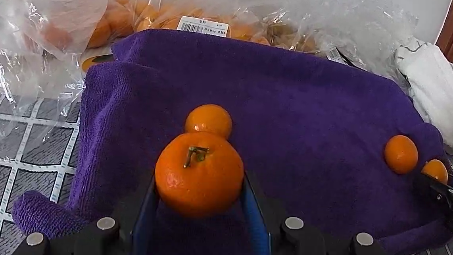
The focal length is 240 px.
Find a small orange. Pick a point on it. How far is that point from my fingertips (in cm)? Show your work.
Where the fingertips would meet: at (198, 178), depth ≈ 13.1 cm
Small orange: at (199, 168), depth ≈ 9.8 cm
Ahead = object depth - fingertip depth = 9.8 - 13.1 = -3.3 cm
Right of the fingertips ≈ 0.0 cm
Down from the fingertips ≈ -1.3 cm
Straight-line distance = √(ahead² + right² + down²) = √((-3.3)² + 0.0² + (-1.3)²) = 3.5 cm
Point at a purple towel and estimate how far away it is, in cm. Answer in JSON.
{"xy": [314, 123], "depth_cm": 21.4}
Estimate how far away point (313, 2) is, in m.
0.30
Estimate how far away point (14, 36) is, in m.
0.17
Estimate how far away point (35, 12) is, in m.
0.18
